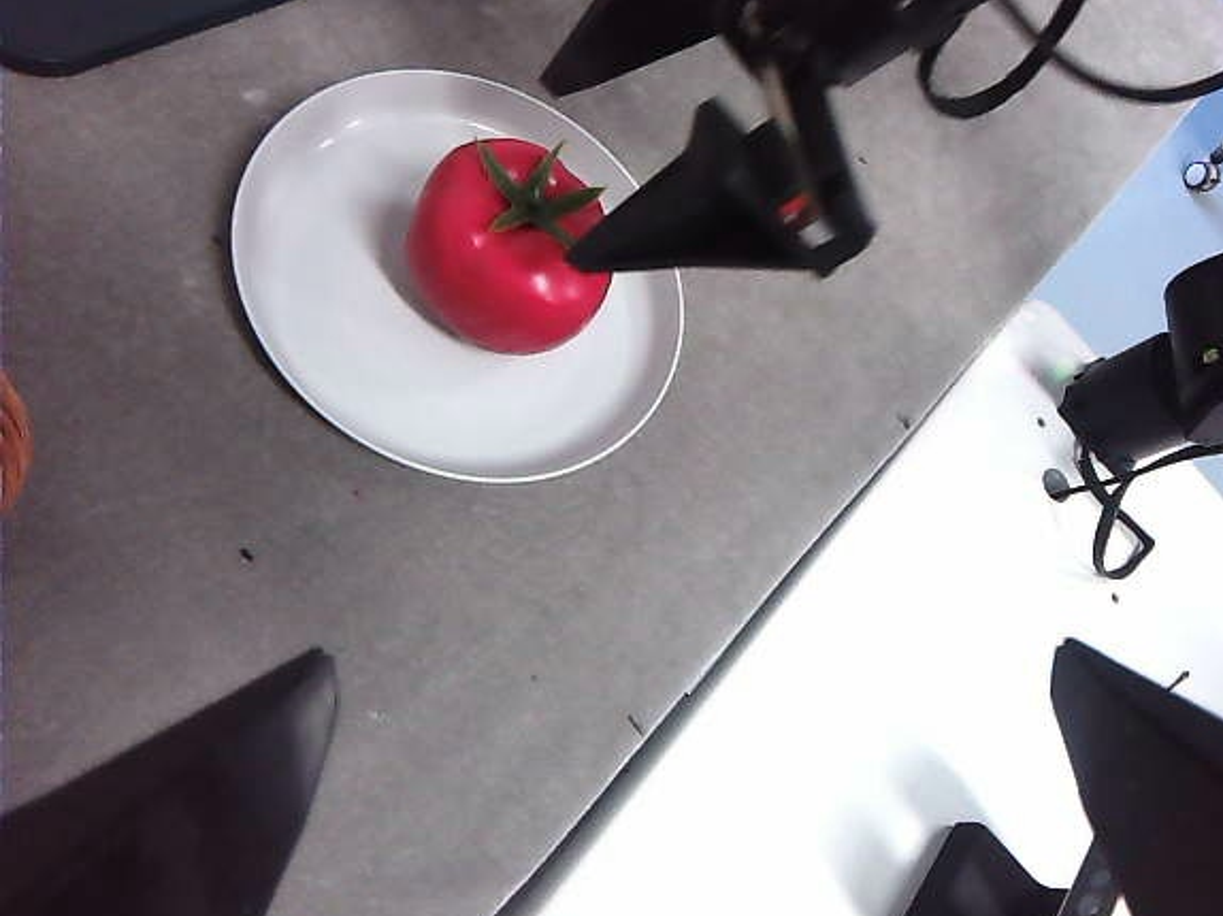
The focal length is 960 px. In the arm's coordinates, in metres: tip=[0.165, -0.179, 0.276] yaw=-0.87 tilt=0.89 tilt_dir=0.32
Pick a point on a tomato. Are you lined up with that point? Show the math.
Tomato: pixel (501, 252)
Going straight down, the gripper lands at: (390, 824)
Error right in the picture ~ 0.005 m
Error up in the picture ~ 0.196 m
Picture right, in the arm's axes = (cos(yaw), sin(yaw)) = (cos(-0.87), sin(-0.87)) = (0.645, -0.764)
Picture up, in the arm's axes = (-sin(yaw), cos(yaw)) = (0.764, 0.645)
Move = error right * picture right + error up * picture up = 0.005 * (0.645, -0.764) + 0.196 * (0.764, 0.645) = (0.153, 0.123) m
Target = tip + move = (0.165, -0.179) + (0.153, 0.123) = (0.318, -0.056) m
Distance to move = sqrt(0.153**2 + 0.123**2) = 0.196 m
Lined up (within 0.02 m)? 0.196 >= 0.02, so no
